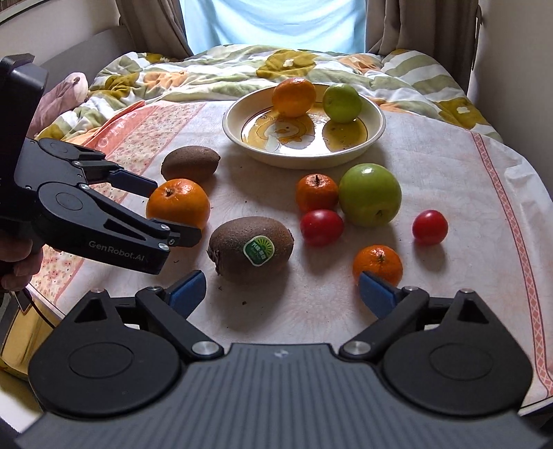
Which appears later when sweeping across the photo from left to right, the green apple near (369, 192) or the kiwi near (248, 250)?

The green apple.

To bring the green apple toward the kiwi, should the gripper drag it leftward in the image?

Yes.

